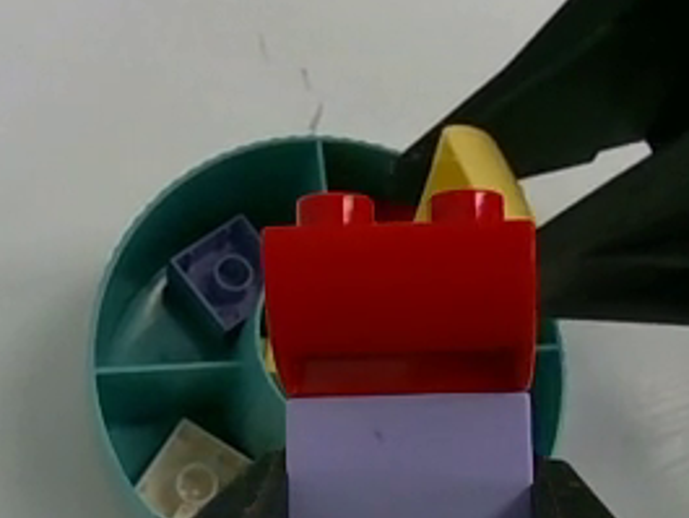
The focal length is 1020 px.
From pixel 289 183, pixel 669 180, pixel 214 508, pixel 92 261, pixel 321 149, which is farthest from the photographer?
pixel 92 261

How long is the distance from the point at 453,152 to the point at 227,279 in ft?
0.50

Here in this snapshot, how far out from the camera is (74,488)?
37.0 cm

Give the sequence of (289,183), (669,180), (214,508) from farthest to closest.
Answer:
(289,183) → (669,180) → (214,508)

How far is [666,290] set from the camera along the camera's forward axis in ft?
0.81

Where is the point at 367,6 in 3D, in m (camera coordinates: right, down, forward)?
(0.012, -0.113, 0.473)

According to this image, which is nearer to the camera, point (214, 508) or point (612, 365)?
point (214, 508)

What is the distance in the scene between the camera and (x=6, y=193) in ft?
1.32

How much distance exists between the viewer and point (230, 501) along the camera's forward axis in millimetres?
125

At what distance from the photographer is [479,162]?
23.7cm

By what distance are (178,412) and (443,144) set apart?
0.15 metres

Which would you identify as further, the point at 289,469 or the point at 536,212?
the point at 536,212

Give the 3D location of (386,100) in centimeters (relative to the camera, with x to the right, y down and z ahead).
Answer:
(1.9, -6.9, 45.8)

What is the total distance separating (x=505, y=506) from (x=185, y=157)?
319 millimetres

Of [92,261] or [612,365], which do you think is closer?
[92,261]

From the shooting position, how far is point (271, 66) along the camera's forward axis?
450 millimetres

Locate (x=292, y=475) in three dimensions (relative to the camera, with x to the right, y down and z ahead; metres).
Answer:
(-0.007, 0.028, 0.130)

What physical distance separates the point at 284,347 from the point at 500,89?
0.447ft

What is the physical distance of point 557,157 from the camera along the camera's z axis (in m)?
0.27

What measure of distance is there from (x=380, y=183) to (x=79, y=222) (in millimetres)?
125

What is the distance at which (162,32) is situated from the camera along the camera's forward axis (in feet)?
1.45

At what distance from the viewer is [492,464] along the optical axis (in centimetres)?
12.7

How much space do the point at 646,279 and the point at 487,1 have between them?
0.28 meters
